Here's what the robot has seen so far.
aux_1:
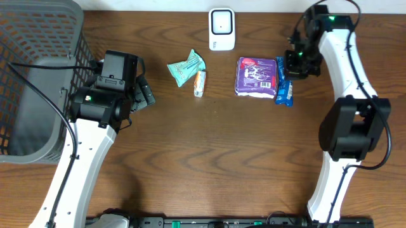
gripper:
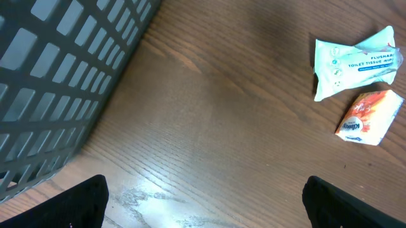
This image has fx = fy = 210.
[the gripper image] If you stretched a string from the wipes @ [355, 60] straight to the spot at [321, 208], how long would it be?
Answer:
Approximately 273 millimetres
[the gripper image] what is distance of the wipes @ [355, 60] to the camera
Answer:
Approximately 275 millimetres
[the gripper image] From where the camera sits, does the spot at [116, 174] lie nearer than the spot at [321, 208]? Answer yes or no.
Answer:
No
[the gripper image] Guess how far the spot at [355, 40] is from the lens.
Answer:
Approximately 318 millimetres
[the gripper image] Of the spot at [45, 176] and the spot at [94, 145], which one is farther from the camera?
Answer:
The spot at [94, 145]
